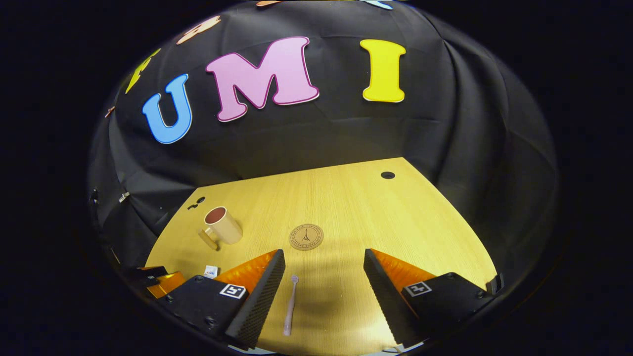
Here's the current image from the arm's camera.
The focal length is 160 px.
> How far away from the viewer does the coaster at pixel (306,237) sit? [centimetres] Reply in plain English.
The camera sees the coaster at pixel (306,237) at a depth of 35.7 centimetres.
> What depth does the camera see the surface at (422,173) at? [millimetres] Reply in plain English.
The range from the camera to the surface at (422,173) is 650 millimetres.
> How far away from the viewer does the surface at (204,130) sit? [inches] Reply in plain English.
The distance from the camera to the surface at (204,130) is 18.4 inches.
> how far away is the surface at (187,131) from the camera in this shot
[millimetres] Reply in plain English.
The depth of the surface at (187,131) is 443 millimetres.
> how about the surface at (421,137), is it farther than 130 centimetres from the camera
no
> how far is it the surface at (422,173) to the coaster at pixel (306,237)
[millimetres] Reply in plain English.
The direct distance between the surface at (422,173) and the coaster at pixel (306,237) works out to 638 millimetres.
